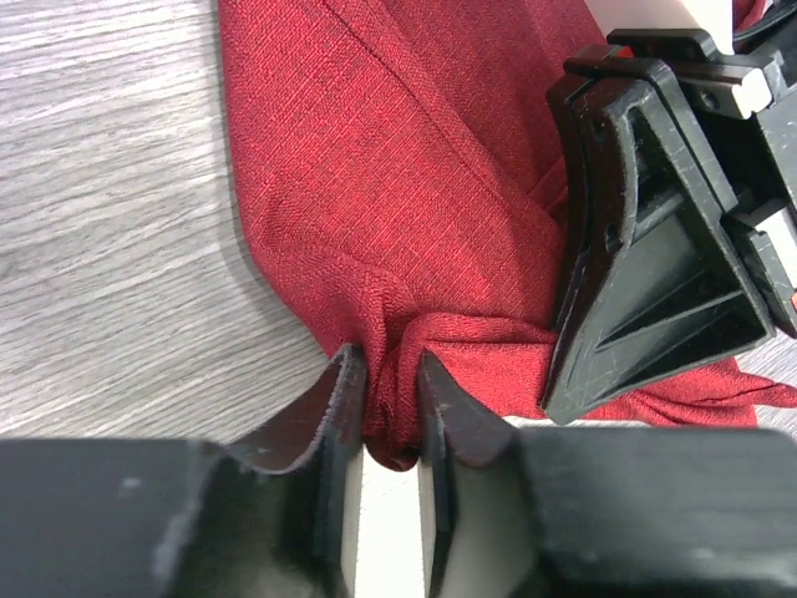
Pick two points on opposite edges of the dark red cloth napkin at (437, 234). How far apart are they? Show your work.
True size ~ 11.6 cm
Edge pixels: (245, 234), (563, 234)
Apparent size = 563 - 245 = 318 px
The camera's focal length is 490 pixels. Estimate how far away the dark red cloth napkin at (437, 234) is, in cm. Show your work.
Depth = focal length * true size / apparent size = 490 * 11.6 / 318 = 17.9 cm
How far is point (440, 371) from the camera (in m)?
0.12
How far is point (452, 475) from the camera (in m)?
0.07
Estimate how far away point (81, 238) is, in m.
0.14
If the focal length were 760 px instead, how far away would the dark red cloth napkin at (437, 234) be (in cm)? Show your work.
Depth = focal length * true size / apparent size = 760 * 11.6 / 318 = 27.7 cm
